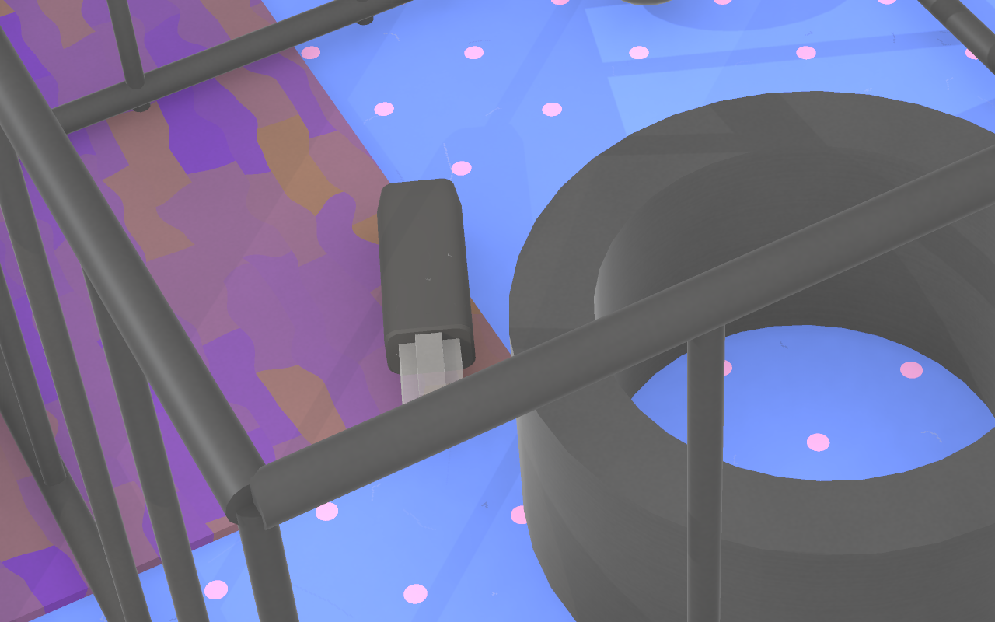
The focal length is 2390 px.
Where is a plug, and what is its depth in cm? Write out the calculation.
Position in the image: (424, 285)
Edge pixels: (382, 294), (469, 286)
Span in the image = √((469 − 382)² + (294 − 286)²) = 87 px
Real span ≈ 1.7 cm
Distance = focal length × real span / span in the image = 2390 × 1.7 / 87 = 46.7 cm
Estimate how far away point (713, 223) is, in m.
0.436
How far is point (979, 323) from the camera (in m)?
0.435
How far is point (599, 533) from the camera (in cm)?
39.0
